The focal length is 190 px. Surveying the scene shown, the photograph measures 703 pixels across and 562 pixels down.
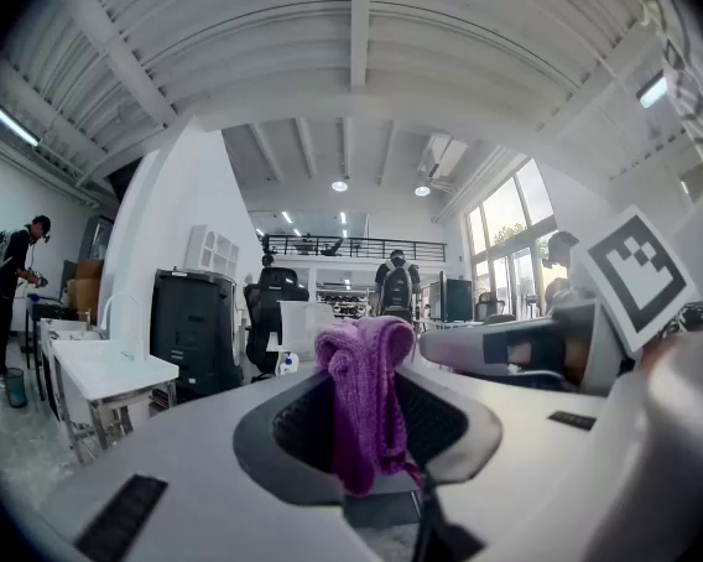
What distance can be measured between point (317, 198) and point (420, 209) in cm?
393.0

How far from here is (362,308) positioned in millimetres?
6680

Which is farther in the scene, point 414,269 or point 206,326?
point 414,269

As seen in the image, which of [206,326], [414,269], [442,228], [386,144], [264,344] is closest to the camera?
[206,326]

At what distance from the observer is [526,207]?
3.15 m

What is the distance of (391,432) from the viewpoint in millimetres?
76

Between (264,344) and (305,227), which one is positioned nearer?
(264,344)

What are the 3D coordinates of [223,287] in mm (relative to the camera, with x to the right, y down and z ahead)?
(-999, 58, 1311)

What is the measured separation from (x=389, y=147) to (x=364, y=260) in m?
3.73

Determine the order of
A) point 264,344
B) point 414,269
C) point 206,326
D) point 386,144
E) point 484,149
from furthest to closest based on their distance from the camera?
point 386,144 → point 484,149 → point 414,269 → point 264,344 → point 206,326

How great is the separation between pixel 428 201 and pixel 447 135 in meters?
3.12

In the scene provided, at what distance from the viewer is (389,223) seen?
665.0 cm

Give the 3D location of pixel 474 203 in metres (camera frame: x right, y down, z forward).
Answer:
(3.853, -2.423, 4.938)

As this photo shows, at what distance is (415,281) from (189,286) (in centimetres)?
202.9

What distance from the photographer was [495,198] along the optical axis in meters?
4.17

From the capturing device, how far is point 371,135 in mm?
4671

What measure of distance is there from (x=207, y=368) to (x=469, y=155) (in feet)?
22.09

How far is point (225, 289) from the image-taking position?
1.34 metres

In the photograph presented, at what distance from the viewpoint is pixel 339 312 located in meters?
6.70

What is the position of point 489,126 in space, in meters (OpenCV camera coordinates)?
(1.154, -1.300, 1.061)

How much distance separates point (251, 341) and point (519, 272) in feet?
17.42

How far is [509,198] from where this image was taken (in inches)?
144.34

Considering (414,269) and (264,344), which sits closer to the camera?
(264,344)
